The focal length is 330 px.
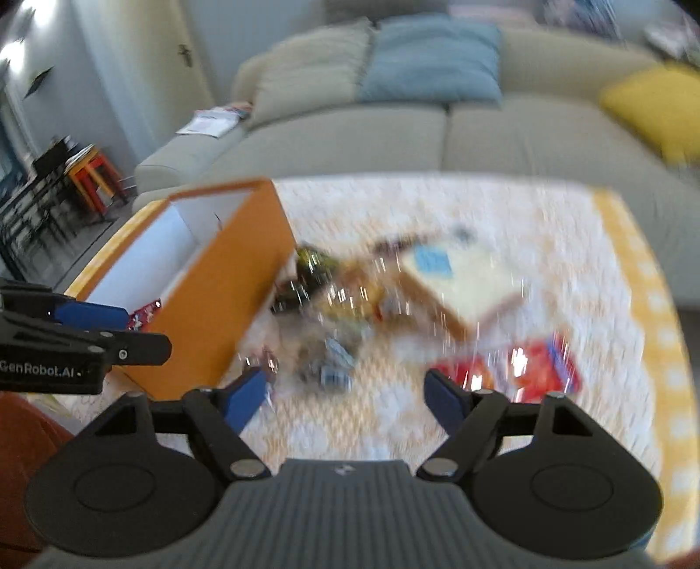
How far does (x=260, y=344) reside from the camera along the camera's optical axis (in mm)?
363

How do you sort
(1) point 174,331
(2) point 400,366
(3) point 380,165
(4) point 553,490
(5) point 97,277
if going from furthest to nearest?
1. (3) point 380,165
2. (5) point 97,277
3. (2) point 400,366
4. (1) point 174,331
5. (4) point 553,490

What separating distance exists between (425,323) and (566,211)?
12.97 inches

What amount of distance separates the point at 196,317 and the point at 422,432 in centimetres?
23.5

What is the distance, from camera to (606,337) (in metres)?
0.262

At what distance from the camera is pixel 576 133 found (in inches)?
22.37

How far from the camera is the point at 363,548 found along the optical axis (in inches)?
1.46

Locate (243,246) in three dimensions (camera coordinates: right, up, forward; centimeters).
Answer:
(-11.6, 5.6, 36.1)

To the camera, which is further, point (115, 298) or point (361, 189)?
point (361, 189)

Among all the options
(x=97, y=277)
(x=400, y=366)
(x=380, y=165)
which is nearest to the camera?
(x=400, y=366)

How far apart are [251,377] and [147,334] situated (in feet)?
0.286

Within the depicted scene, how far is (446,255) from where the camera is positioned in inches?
12.62

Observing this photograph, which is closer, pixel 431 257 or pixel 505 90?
pixel 431 257

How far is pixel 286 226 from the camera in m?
0.441

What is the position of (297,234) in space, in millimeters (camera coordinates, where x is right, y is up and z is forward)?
(-74, 94, 500)

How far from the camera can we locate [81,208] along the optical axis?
7.731ft

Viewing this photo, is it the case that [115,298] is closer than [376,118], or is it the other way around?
[115,298]

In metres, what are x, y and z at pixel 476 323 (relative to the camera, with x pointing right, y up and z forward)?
(0.111, -0.024, 0.265)

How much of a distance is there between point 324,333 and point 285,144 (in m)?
0.688

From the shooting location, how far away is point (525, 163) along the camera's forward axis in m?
0.531

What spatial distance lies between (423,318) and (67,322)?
282mm

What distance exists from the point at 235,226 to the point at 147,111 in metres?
2.567

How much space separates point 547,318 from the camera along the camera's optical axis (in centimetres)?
29.9
